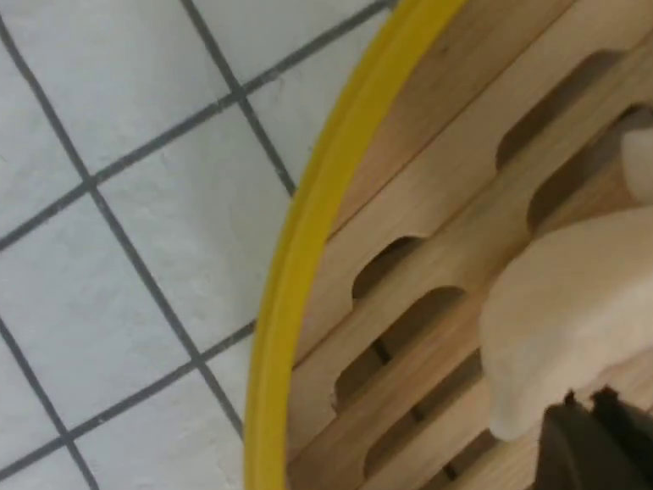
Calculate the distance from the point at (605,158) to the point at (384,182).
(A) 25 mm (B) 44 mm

B

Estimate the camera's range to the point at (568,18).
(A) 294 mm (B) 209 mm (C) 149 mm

C

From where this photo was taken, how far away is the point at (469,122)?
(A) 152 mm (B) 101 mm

A

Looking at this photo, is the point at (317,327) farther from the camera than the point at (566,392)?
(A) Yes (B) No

A

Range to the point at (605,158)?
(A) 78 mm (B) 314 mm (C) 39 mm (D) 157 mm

D

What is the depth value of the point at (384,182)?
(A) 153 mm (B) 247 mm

A

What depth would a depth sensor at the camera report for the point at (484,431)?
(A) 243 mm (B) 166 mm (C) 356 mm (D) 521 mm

B

